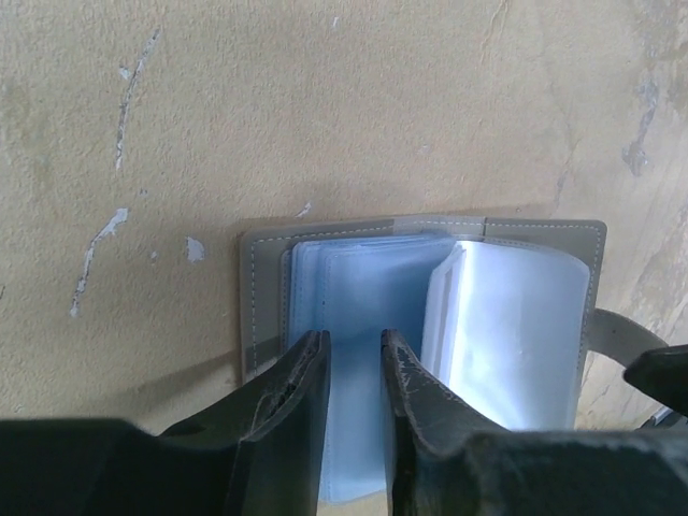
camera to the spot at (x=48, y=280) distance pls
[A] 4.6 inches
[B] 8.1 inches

[A] 4.6 inches

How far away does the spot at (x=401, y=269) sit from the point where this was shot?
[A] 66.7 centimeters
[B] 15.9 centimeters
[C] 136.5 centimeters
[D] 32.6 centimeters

[B] 15.9 centimeters

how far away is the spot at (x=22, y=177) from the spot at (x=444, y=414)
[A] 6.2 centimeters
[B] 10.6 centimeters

[B] 10.6 centimeters

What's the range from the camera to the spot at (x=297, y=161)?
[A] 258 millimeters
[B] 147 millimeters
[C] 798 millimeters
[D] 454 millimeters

[B] 147 millimeters

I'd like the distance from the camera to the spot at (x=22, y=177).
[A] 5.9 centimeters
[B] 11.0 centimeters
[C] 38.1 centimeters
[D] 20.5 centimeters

[B] 11.0 centimeters

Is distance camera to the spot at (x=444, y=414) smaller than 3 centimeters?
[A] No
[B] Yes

[A] No

